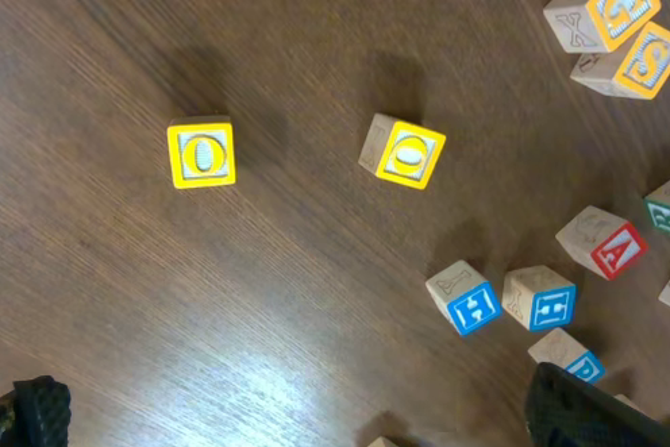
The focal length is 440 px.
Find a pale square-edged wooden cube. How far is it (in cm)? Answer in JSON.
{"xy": [603, 243], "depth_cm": 26.8}
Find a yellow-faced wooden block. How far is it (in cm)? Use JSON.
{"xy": [627, 73], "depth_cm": 22.5}
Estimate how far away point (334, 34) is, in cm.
22.6
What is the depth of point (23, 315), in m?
0.26
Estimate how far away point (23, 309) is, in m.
0.26
